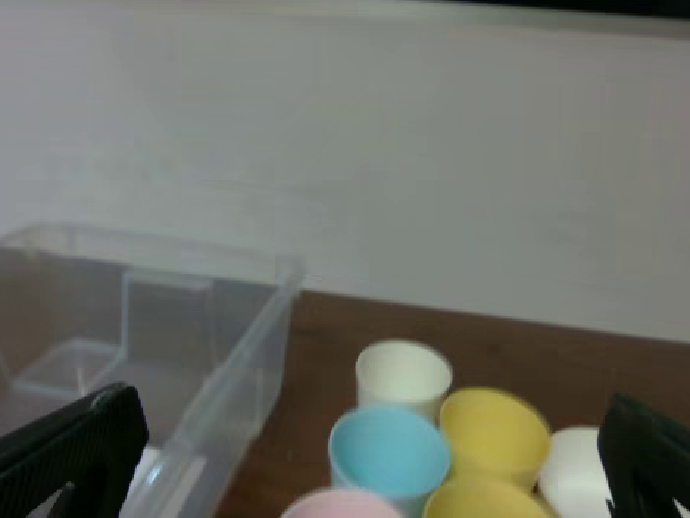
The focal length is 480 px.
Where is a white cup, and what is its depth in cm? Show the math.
Location: (403, 371)
Edge pixels: (357, 366), (447, 387)
Apparent size = √((447 - 357)² + (387 - 366)²) = 92 px
Actual size ≈ 7.3 cm
Distance from the camera = focal length × actual size / apparent size = 480 × 7.3 / 92 = 38.1 cm
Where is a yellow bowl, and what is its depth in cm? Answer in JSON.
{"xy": [495, 430], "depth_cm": 36.2}
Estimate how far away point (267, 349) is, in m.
0.39
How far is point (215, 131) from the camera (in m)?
0.59
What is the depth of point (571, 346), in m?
0.58
